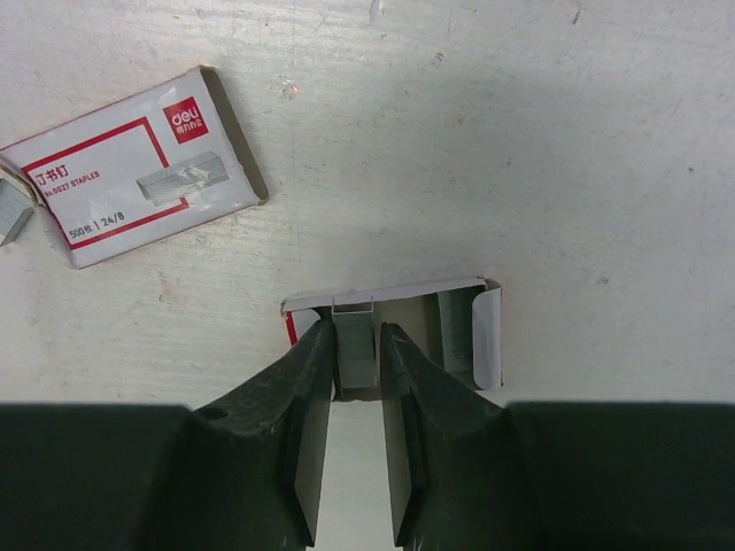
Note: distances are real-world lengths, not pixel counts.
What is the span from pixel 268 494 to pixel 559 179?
0.122 m

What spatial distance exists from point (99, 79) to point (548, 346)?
16.6cm

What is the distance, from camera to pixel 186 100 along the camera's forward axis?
120 mm

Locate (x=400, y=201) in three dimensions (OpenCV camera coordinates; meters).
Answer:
(0.011, -0.022, 0.141)

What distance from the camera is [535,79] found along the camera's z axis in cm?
12.7

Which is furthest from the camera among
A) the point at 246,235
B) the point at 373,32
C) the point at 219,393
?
the point at 219,393

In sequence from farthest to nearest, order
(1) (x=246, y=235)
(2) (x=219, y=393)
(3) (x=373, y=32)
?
1. (2) (x=219, y=393)
2. (1) (x=246, y=235)
3. (3) (x=373, y=32)

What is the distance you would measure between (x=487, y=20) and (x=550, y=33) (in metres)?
0.018

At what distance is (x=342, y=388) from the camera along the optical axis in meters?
0.155

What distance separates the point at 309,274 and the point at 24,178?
0.087 meters

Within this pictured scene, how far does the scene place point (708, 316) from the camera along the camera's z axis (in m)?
0.153

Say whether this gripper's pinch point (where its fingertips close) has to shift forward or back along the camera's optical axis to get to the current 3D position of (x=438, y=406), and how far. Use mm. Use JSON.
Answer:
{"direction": "back", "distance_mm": 71}

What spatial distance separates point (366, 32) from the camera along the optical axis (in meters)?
0.123

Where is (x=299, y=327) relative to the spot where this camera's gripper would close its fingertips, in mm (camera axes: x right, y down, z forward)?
(-19, -1, 2)

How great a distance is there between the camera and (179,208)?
13.1 centimetres

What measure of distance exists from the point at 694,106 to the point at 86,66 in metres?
0.175

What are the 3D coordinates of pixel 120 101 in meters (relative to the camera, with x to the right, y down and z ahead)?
(-0.067, -0.047, 0.122)

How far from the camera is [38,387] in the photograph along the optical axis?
0.169 m

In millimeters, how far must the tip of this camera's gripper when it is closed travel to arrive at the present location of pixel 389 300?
15

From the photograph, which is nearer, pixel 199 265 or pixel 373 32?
pixel 373 32

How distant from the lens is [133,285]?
0.153 meters

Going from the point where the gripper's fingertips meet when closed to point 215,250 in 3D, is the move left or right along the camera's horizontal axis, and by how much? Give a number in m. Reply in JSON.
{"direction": "left", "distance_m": 0.046}

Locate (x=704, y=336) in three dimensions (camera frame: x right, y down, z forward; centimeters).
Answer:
(11.8, 2.2, 15.6)

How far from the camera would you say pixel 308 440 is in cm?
7.7

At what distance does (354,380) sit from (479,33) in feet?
0.367

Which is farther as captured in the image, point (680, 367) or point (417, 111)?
point (680, 367)

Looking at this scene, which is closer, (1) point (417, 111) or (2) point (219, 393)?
(1) point (417, 111)
